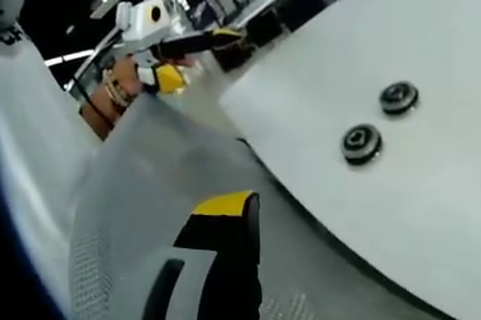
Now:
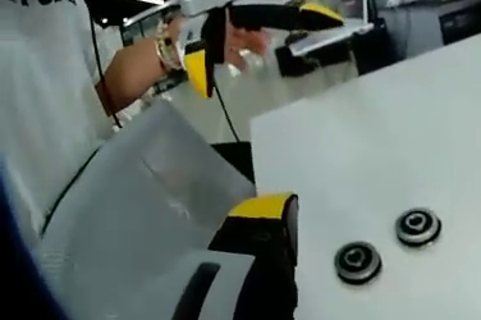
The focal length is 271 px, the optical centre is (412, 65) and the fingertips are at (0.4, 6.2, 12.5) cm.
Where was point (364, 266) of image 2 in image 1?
[366, 143]
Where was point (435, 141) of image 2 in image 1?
[392, 40]
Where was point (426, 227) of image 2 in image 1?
[405, 94]
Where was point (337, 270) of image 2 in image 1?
[343, 154]
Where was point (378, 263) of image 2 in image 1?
[377, 138]
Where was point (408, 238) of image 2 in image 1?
[392, 107]
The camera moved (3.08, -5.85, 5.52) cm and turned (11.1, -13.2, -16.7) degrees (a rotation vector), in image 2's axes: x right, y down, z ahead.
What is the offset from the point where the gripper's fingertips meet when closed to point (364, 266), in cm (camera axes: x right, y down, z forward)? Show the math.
In image 1: (366, 143)
Lens distortion: too large to triangulate
Depth by eye ≈ 17.9 cm
Right of the camera ≈ -4.0 cm
Down from the camera ≈ 16.8 cm
From the fingertips = (right, down, depth) - fingertips = (-4.0, 16.8, 17.9) - (0.4, 6.2, 12.5) = (-4.4, 10.6, 5.4) cm
Between the fingers? no
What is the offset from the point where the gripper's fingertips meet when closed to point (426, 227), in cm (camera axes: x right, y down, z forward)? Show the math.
In image 1: (405, 94)
Lens distortion: too large to triangulate
Depth by eye ≈ 21.7 cm
Right of the camera ≈ 1.3 cm
Down from the camera ≈ 14.8 cm
From the fingertips = (right, down, depth) - fingertips = (1.3, 14.8, 21.7) - (0.4, 6.2, 12.5) = (0.9, 8.6, 9.2) cm
Between the fingers? no
